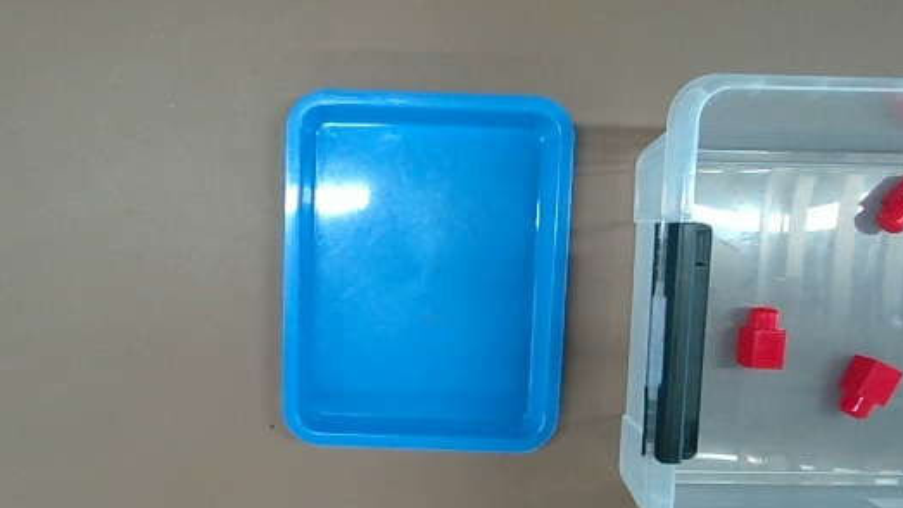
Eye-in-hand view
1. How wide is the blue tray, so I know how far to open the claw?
0.263 metres.
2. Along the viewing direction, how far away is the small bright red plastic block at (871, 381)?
0.632 metres.
